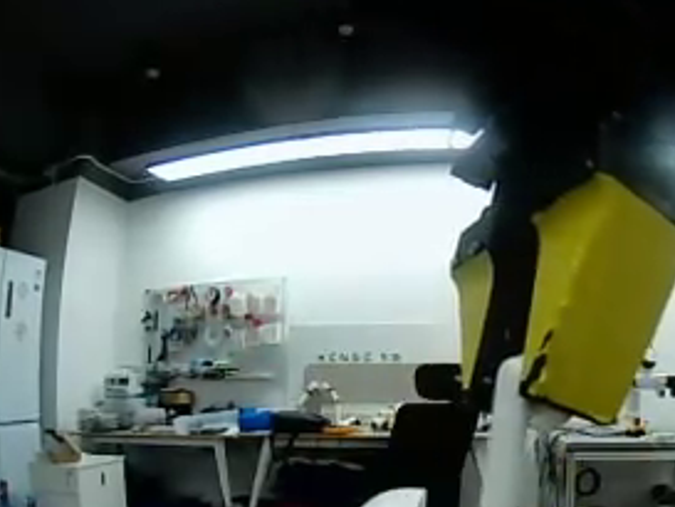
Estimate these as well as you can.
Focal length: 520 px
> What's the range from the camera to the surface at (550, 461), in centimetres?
about 230.3 centimetres
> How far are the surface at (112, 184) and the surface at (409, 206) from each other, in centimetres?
about 234.5 centimetres
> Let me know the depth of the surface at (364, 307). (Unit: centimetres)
about 328.5 centimetres
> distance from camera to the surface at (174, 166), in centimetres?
about 343.4 centimetres
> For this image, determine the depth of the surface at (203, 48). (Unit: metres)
about 3.341 metres
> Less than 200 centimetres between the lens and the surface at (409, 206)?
no
